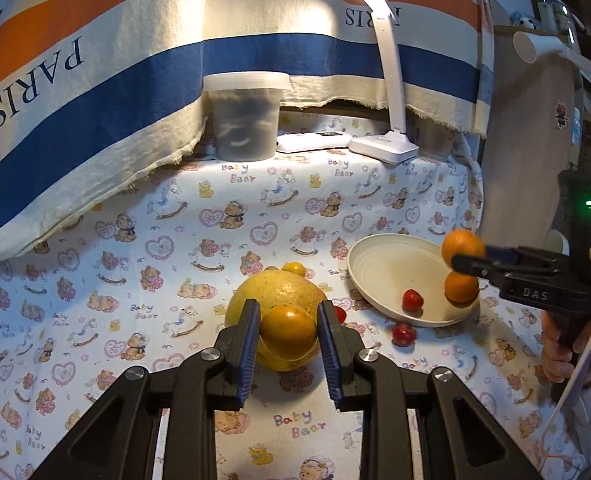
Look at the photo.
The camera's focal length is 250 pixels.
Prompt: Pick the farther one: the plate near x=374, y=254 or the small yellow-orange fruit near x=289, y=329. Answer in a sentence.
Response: The more distant is the plate.

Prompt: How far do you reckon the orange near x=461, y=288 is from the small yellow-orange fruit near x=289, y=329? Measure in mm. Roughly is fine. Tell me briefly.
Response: Approximately 265 mm.

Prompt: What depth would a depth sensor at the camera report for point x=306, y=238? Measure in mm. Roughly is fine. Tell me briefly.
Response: 347 mm from the camera.

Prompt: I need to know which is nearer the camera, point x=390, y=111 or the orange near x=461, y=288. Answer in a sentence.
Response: That would be the orange near x=461, y=288.

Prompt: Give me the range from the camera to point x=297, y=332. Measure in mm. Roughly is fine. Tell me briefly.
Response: 108 mm, roughly.

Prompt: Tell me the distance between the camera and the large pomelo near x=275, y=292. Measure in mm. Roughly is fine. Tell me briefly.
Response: Close to 180 mm.

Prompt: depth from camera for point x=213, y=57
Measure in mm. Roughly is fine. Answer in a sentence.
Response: The camera is 249 mm from point x=213, y=57.

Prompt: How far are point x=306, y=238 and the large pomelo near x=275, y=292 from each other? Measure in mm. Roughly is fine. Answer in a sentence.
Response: I'd say 174 mm.

